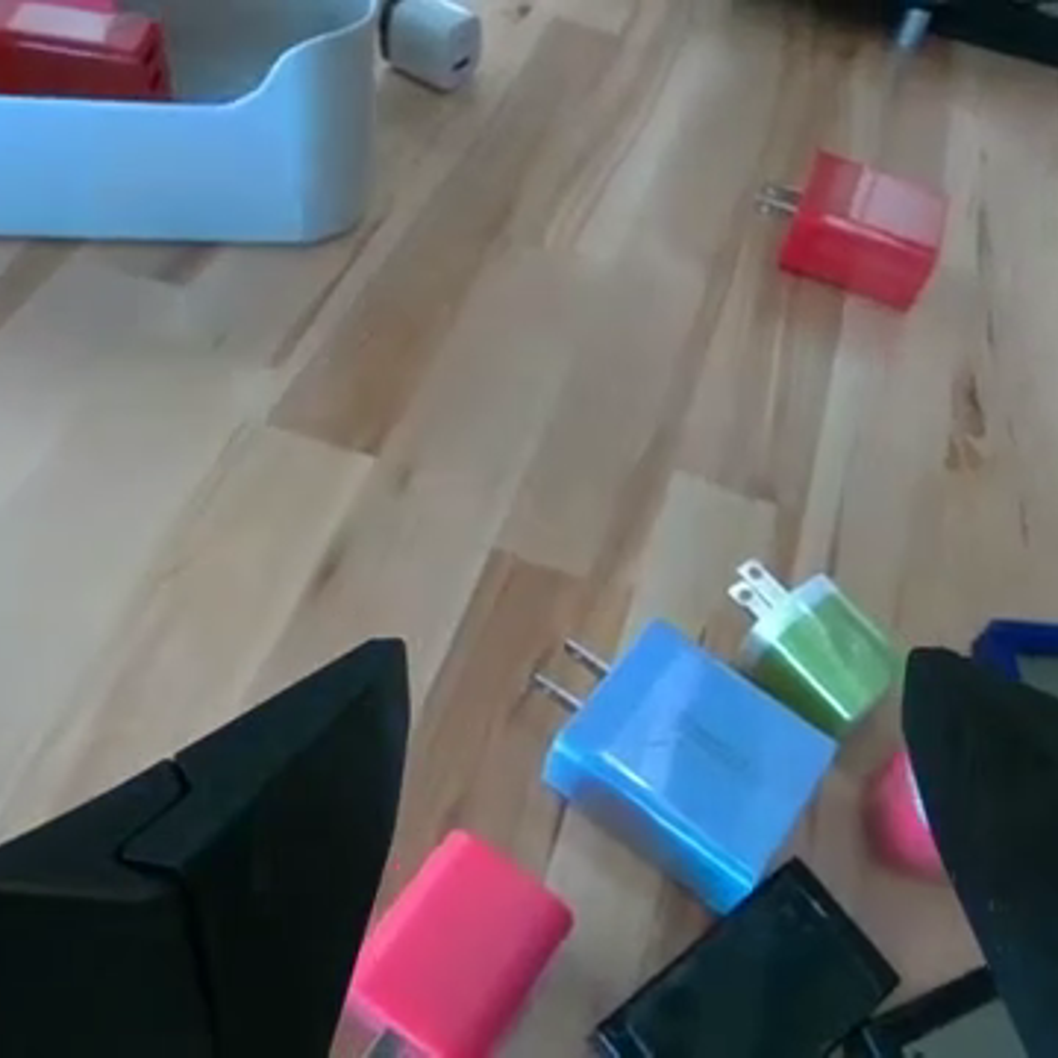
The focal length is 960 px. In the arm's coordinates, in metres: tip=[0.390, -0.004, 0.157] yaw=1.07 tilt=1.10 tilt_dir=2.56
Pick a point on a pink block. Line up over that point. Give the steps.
Pink block: at (462, 927)
Where the gripper would land: (533, 1000)
Offset right in the picture: about -0.016 m
Offset up in the picture: about 0.012 m
Picture right, in the arm's axes = (cos(yaw), sin(yaw)) = (cos(1.07), sin(1.07)) = (0.480, 0.877)
Picture up, in the arm's axes = (-sin(yaw), cos(yaw)) = (-0.877, 0.480)
Move = offset right * picture right + offset up * picture up = -0.016 * (0.480, 0.877) + 0.012 * (-0.877, 0.480) = (-0.018, -0.008) m
Goal = tip + move = (0.390, -0.004) + (-0.018, -0.008) = (0.372, -0.012) m
Distance to move = sqrt((-0.018)^2 + (-0.008)^2) = 0.01970 m
Lined up before the move (within 0.02 m)? 0.01970 < 0.02, so yes
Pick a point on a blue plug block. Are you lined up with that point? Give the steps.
Blue plug block: at (695, 756)
Where the gripper would land: (533, 1000)
Offset right in the picture: about 0.036 m
Offset up in the picture: about 0.056 m
Picture right, in the arm's axes = (cos(yaw), sin(yaw)) = (cos(1.07), sin(1.07)) = (0.480, 0.877)
Picture up, in the arm's axes = (-sin(yaw), cos(yaw)) = (-0.877, 0.480)
Move = offset right * picture right + offset up * picture up = 0.036 * (0.480, 0.877) + 0.056 * (-0.877, 0.480) = (-0.032, 0.058) m
Goal = tip + move = (0.390, -0.004) + (-0.032, 0.058) = (0.358, 0.054) m
Distance to move = sqrt((-0.032)^2 + 0.058^2) = 0.066 m
Lined up (within 0.02 m)? 0.066 >= 0.02, so no
